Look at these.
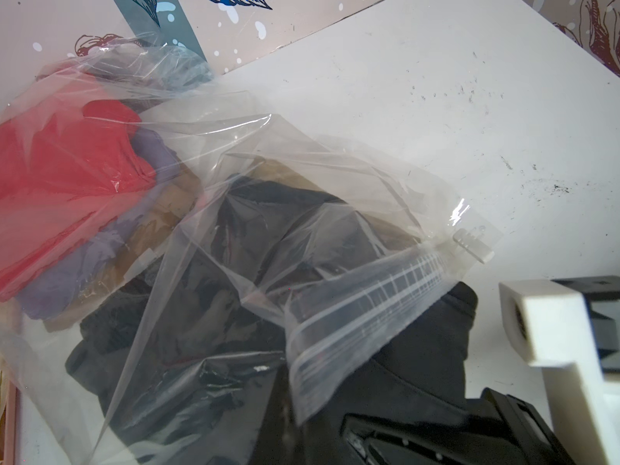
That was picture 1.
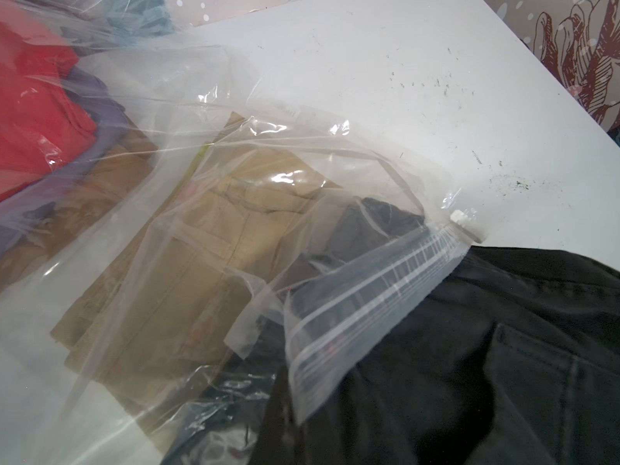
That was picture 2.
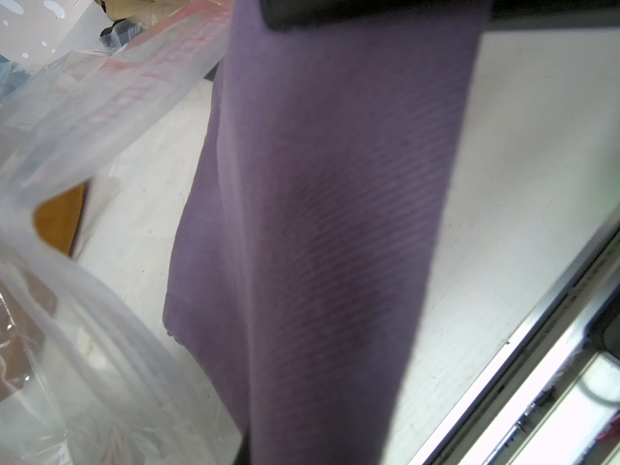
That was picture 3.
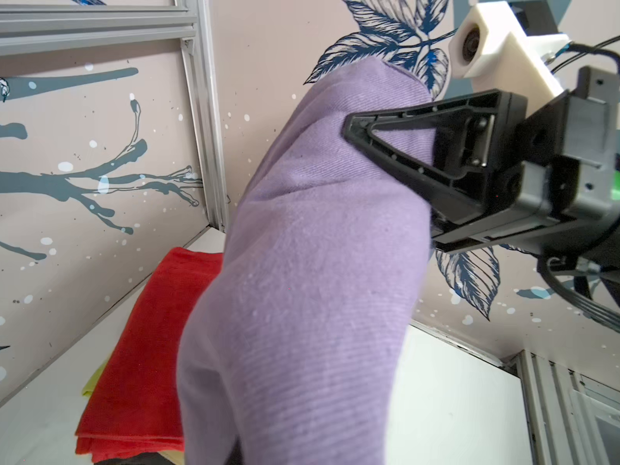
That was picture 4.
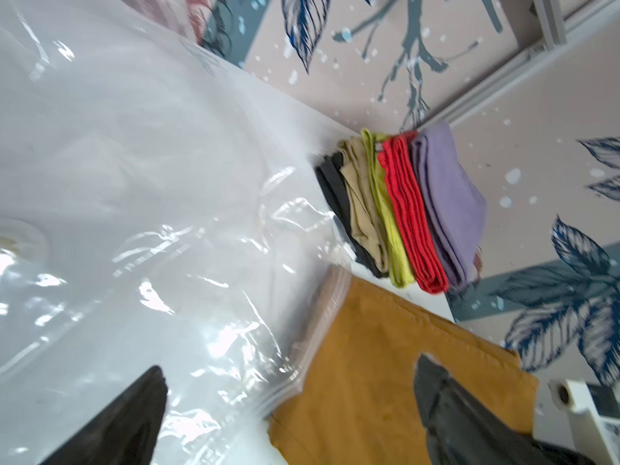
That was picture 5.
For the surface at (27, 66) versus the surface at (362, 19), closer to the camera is the surface at (27, 66).
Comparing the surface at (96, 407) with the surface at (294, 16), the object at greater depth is the surface at (294, 16).
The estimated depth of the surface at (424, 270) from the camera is 462 mm.
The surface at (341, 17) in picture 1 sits 514 mm from the camera.
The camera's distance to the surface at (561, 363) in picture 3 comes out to 176 mm.
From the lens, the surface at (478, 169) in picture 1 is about 374 mm away.
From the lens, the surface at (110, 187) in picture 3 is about 304 mm away.
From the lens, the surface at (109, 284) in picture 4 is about 491 mm away.
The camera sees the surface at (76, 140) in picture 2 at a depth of 229 mm.
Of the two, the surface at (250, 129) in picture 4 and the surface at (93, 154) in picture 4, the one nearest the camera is the surface at (93, 154) in picture 4.
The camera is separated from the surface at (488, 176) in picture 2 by 374 mm.
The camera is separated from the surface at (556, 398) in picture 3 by 173 mm.
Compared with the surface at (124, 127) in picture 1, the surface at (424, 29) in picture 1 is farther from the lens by 156 mm.
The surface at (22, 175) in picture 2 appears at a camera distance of 202 mm.
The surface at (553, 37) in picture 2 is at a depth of 480 mm.
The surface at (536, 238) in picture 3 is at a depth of 192 mm.
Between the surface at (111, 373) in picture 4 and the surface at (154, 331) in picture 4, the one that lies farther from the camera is the surface at (154, 331) in picture 4.
